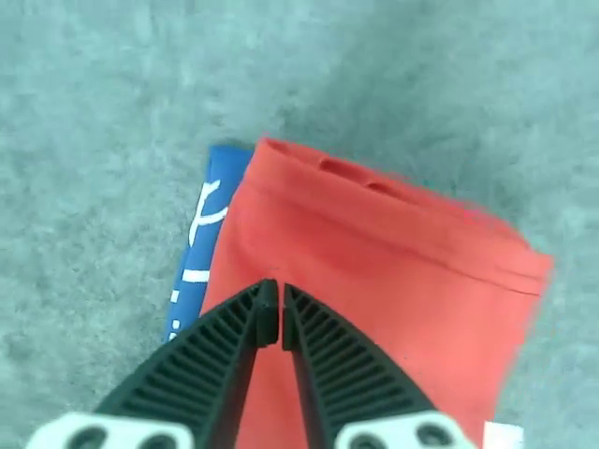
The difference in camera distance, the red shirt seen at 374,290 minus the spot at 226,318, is 53 millimeters.
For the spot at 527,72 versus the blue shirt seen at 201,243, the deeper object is the spot at 527,72.
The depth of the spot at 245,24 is 188 millimeters.
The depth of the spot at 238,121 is 191 millimeters.
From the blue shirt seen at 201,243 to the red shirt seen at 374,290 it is 72 millimeters.
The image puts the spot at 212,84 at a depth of 188 millimeters.
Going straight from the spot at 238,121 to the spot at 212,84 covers 19 millimeters.
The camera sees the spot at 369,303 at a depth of 166 millimeters.
